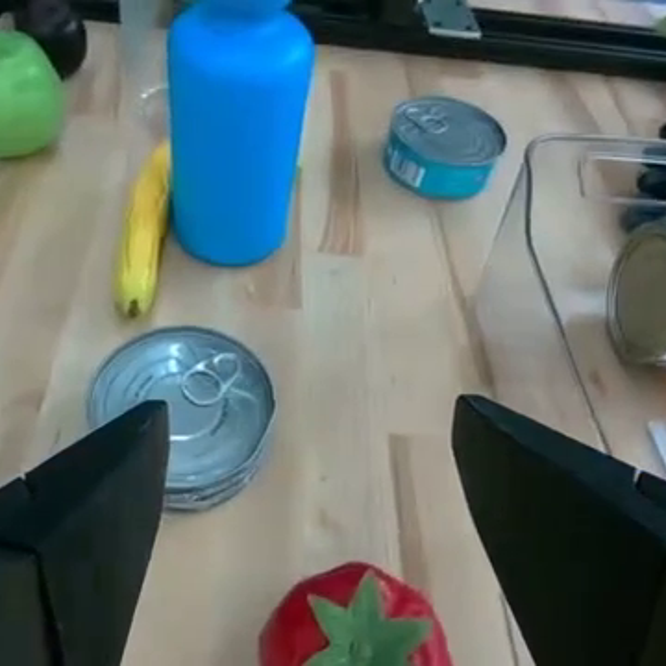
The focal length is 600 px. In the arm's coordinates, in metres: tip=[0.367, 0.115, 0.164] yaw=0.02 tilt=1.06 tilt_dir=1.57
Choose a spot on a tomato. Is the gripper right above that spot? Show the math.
Tomato: at (354, 618)
Where the gripper would land: (286, 616)
Offset right in the image: about 0.022 m
Offset up in the image: about -0.002 m
Image right, in the arm's axes = (cos(yaw), sin(yaw)) = (cos(0.02), sin(0.02)) = (1.000, 0.020)
Image up, in the arm's axes = (-sin(yaw), cos(yaw)) = (-0.020, 1.000)
Move = offset right * image right + offset up * image up = 0.022 * (1.000, 0.020) + (-0.002) * (-0.020, 1.000) = (0.022, -0.002) m
New position = tip + move = (0.367, 0.115) + (0.022, -0.002) = (0.389, 0.113) m
Length of the move = sqrt(0.022^2 + (-0.002)^2) = 0.022 m
Lined up (within 0.02 m)? 0.022 >= 0.02, so no
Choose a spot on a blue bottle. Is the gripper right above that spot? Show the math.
Blue bottle: at (239, 43)
Where the gripper would land: (286, 616)
Offset right in the image: about -0.023 m
Offset up in the image: about 0.217 m
Image right, in the arm's axes = (cos(yaw), sin(yaw)) = (cos(0.02), sin(0.02)) = (1.000, 0.020)
Image up, in the arm's axes = (-sin(yaw), cos(yaw)) = (-0.020, 1.000)
Move = offset right * image right + offset up * image up = -0.023 * (1.000, 0.020) + 0.217 * (-0.020, 1.000) = (-0.027, 0.217) m
New position = tip + move = (0.367, 0.115) + (-0.027, 0.217) = (0.340, 0.332) m
Length of the move = sqrt((-0.027)^2 + 0.217^2) = 0.219 m
Lined up (within 0.02 m)? 0.219 >= 0.02, so no
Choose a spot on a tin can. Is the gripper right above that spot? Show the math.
Tin can: at (444, 141)
Where the gripper would land: (286, 616)
Offset right in the image: about 0.119 m
Offset up in the image: about 0.323 m
Image right, in the arm's axes = (cos(yaw), sin(yaw)) = (cos(0.02), sin(0.02)) = (1.000, 0.020)
Image up, in the arm's axes = (-sin(yaw), cos(yaw)) = (-0.020, 1.000)
Move = offset right * image right + offset up * image up = 0.119 * (1.000, 0.020) + 0.323 * (-0.020, 1.000) = (0.113, 0.325) m
New position = tip + move = (0.367, 0.115) + (0.113, 0.325) = (0.480, 0.440) m
Length of the move = sqrt(0.113^2 + 0.325^2) = 0.344 m
Lined up (within 0.02 m)? 0.344 >= 0.02, so no
